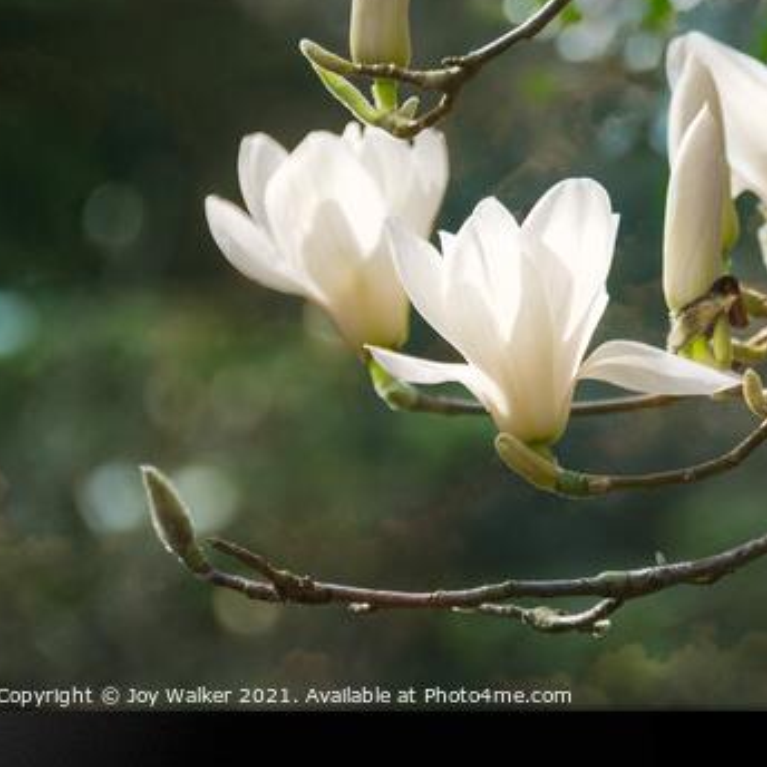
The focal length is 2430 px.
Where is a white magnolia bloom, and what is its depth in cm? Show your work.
Pixel: (531, 313)
Opposite edges: (393, 241), (736, 384)
Size in the image = √((736 − 393)² + (384 − 241)²) = 372 px
Actual size ≈ 11.1 cm
Depth = focal length × actual size / size in the image = 2430 × 11.1 / 372 = 72.5 cm
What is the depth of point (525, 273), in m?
0.724
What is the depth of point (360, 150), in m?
0.775
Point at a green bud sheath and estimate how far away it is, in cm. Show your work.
Pixel: (172, 520)
Opposite edges: (146, 467), (197, 571)
Size in the image = √((197 − 146)² + (571 − 467)²) = 116 px
Actual size ≈ 3.5 cm
Depth = focal length × actual size / size in the image = 2430 × 3.5 / 116 = 73.3 cm
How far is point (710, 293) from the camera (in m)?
0.720
